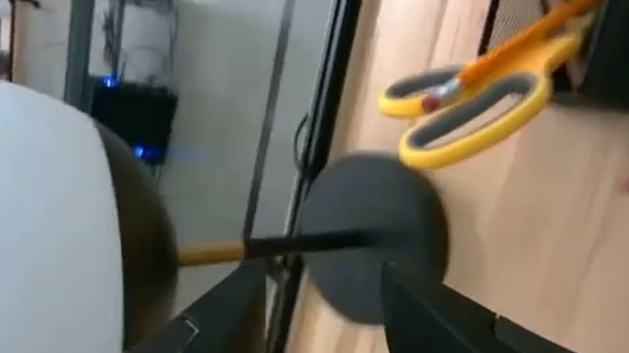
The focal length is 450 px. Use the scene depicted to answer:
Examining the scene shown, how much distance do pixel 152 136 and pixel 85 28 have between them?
2.426ft

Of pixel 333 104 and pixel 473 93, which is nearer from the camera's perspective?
pixel 473 93

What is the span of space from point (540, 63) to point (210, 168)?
238.1cm

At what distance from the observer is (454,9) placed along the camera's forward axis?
365 mm

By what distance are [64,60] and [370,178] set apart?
287.7 cm

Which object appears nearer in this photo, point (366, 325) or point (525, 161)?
point (525, 161)

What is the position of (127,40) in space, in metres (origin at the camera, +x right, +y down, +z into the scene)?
(-1.166, -0.842, 2.790)

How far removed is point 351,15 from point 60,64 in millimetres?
2794

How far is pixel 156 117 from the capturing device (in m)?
2.77

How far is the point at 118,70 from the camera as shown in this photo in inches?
109.65

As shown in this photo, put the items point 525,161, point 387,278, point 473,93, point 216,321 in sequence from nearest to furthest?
point 216,321 → point 387,278 → point 473,93 → point 525,161

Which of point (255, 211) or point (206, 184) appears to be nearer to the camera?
point (255, 211)

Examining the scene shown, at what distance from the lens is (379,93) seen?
16.53 inches

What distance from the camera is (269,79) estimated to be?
2.12 m

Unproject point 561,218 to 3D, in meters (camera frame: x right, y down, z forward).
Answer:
(0.160, 0.028, 0.298)

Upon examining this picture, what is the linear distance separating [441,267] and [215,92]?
229.4cm

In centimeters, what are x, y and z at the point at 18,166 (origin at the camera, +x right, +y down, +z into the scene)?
(-12.9, -0.5, 19.0)

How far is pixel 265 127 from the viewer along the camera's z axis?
2138 millimetres

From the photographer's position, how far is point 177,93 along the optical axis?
2.83m

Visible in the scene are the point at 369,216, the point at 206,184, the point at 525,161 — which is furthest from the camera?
the point at 206,184

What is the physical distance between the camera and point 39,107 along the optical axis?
0.22 meters

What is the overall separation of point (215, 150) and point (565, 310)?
230.1 centimetres

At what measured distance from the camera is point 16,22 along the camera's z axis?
101.01 inches
